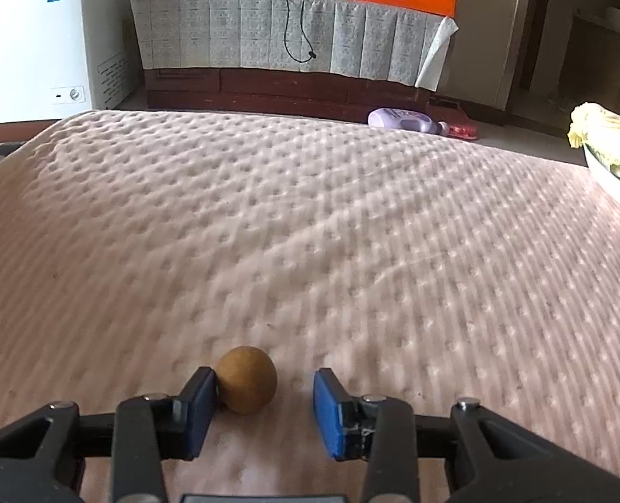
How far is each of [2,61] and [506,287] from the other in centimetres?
181.2

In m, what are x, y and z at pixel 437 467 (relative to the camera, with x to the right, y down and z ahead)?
(0.050, 0.080, 0.141)

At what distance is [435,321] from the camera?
0.213 m

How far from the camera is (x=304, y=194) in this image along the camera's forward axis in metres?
0.295

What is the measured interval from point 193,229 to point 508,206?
0.245 metres

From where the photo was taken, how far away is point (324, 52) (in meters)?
1.497

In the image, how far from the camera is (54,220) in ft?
0.793

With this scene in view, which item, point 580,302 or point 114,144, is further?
point 114,144

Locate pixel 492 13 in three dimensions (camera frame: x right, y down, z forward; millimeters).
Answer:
(892, -1138, 1673)

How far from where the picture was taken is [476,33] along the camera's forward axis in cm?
174.3

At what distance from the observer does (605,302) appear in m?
0.241

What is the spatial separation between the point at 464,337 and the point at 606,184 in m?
0.293

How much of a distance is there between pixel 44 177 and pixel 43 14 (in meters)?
1.392

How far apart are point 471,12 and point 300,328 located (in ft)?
6.692

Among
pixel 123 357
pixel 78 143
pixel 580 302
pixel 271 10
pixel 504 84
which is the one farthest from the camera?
pixel 504 84

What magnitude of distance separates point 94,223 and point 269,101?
4.917 feet

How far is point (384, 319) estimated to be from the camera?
0.687 ft

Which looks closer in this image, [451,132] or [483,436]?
[483,436]

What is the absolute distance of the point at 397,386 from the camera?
17.8 cm

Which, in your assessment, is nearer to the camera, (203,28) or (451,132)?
(203,28)

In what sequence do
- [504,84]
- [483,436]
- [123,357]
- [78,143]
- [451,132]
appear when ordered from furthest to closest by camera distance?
[504,84] > [451,132] > [78,143] > [123,357] > [483,436]

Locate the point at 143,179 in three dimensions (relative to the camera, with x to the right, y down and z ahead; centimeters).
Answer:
(-12.0, -5.4, 29.2)

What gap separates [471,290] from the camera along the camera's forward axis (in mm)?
234
